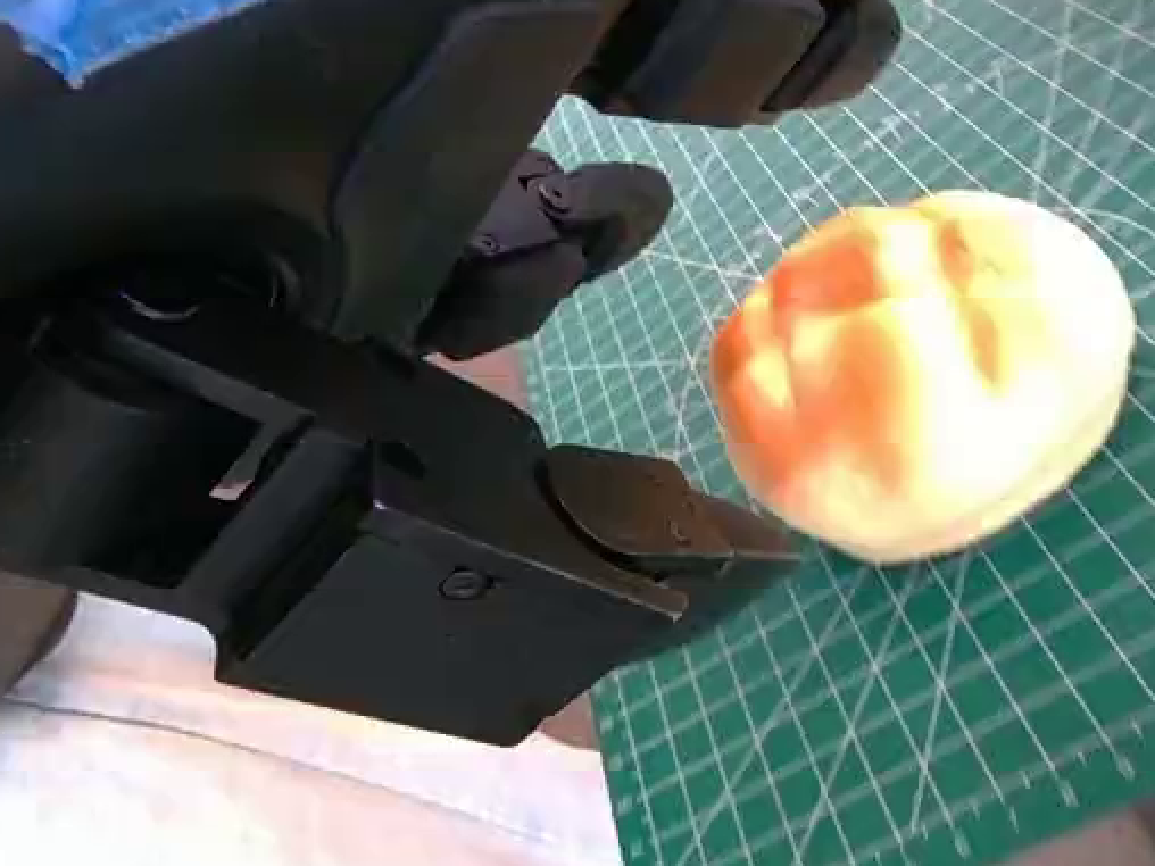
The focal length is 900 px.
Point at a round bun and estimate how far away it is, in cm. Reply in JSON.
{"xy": [924, 369], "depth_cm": 15.3}
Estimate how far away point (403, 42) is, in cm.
6.2
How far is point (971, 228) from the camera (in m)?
0.16
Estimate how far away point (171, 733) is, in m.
0.32
